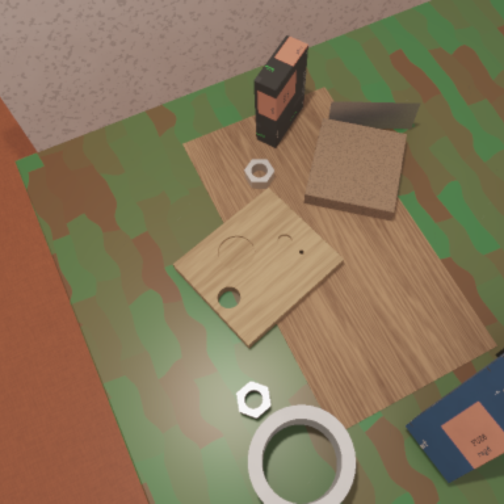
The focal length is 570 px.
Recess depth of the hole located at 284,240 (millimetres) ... 5 millimeters
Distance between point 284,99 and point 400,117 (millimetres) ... 160 millimeters
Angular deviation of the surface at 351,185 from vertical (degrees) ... 90 deg
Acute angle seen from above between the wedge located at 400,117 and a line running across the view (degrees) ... 2 deg
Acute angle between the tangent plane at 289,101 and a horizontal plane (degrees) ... 90 deg
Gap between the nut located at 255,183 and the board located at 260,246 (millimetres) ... 7 millimeters
